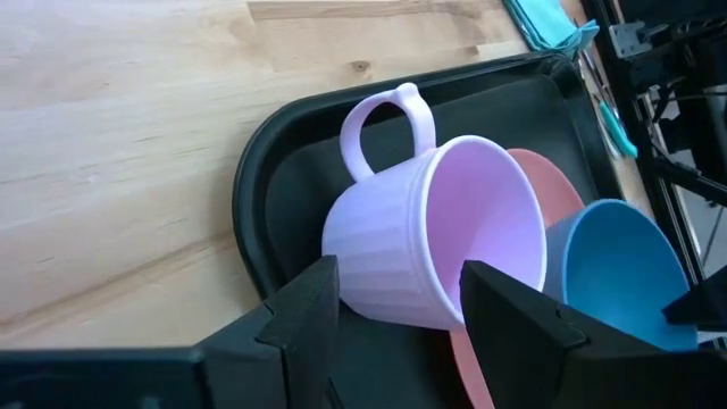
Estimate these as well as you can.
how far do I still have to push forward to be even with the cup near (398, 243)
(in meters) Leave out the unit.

0.033

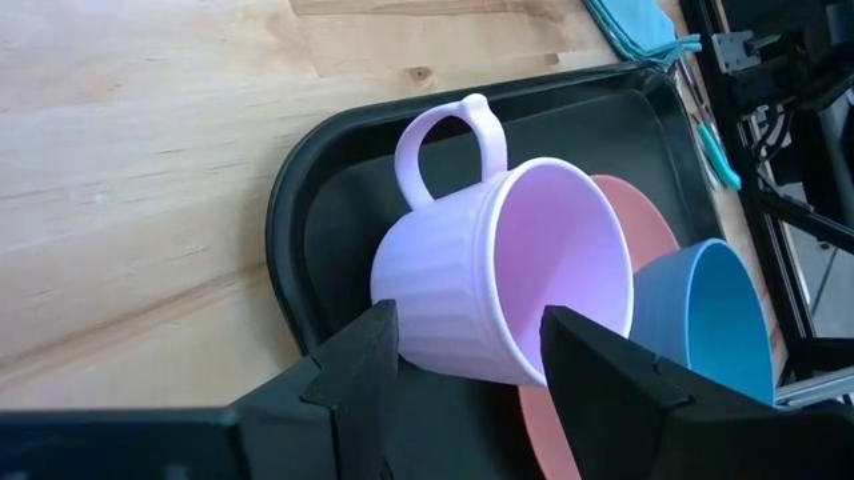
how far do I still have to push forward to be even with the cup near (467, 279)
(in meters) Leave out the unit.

0.031

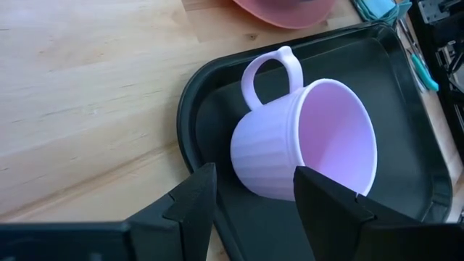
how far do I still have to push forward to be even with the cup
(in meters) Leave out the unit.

0.100

